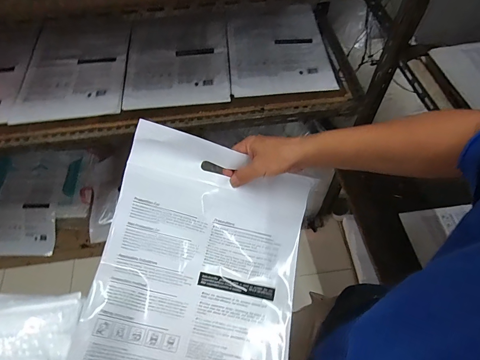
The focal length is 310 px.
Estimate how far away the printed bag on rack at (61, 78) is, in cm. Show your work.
Edges: (9, 124), (129, 26)
Actual size ≈ 46.9 cm
Apparent size = √((129 − 9)² + (124 − 26)²) = 155 px
Distance = focal length × actual size ÷ apparent size = 310 × 46.9 ÷ 155 = 93.8 cm
